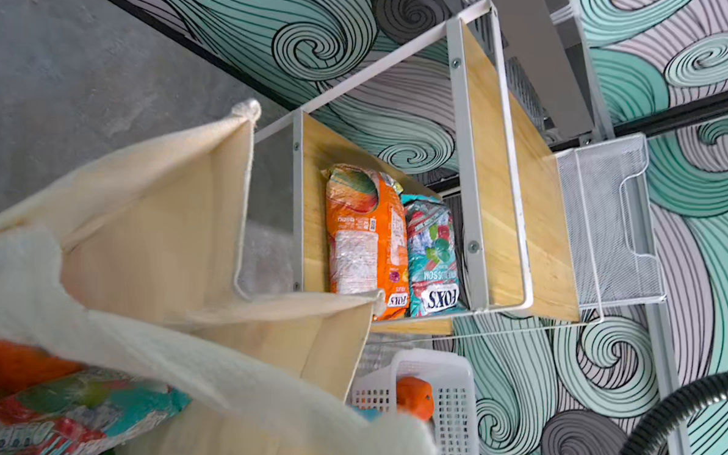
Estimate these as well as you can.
**Question:** How far back from the lens is the point at (x=568, y=295)?
**Answer:** 43.9 cm.

**Question:** whats closer to the camera the point at (x=121, y=44) or the point at (x=548, y=430)
**Answer:** It looks like the point at (x=121, y=44) is nearer.

**Question:** Looking at this photo, is the point at (x=490, y=335) farther from the camera than the point at (x=653, y=28)? Yes or no?
**Answer:** yes

**Question:** How far into the scene is the point at (x=401, y=230), counting from the camera?
**Answer:** Maybe 45.3 cm.

